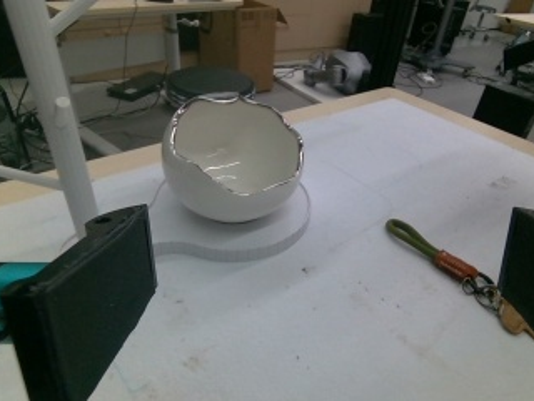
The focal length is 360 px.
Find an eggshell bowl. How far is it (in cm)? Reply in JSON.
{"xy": [232, 146], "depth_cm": 39.8}
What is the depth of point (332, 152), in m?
0.54
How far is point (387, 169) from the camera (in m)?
0.52
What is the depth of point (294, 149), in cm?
36.5
